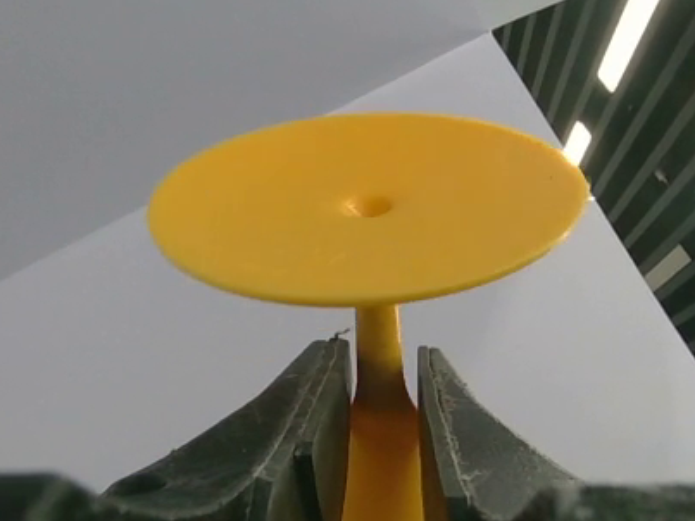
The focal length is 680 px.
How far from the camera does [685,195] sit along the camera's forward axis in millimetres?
2628

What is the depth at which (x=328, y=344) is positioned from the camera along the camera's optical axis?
5.40 inches

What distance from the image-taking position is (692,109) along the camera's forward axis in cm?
230.0

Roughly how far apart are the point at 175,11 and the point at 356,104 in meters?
0.305

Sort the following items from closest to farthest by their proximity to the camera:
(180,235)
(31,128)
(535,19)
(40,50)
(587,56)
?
(180,235) < (40,50) < (31,128) < (587,56) < (535,19)

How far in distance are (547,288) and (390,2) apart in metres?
0.379

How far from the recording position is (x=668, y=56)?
7.599 ft

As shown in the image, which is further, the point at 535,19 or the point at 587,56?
the point at 535,19

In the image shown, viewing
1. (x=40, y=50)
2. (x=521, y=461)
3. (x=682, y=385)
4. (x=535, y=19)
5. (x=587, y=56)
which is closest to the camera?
(x=521, y=461)

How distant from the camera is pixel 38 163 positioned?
723 mm

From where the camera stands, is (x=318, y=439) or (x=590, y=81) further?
(x=590, y=81)

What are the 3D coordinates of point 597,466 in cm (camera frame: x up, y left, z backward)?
(-23.8, -28.9, -75.0)

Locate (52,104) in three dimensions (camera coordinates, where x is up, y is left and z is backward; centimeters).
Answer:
(14.6, 27.6, -66.1)

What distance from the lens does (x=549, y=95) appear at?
3.254 metres

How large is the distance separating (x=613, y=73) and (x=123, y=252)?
2.324 meters

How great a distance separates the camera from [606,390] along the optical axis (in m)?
0.774

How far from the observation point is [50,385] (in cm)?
82.7

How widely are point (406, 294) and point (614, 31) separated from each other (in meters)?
2.723

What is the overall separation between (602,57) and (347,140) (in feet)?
9.325

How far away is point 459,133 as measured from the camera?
13.6 cm

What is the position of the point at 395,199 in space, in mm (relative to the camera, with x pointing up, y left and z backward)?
(11, -9, -118)

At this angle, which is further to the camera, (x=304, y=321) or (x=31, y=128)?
(x=304, y=321)

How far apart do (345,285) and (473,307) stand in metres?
0.728
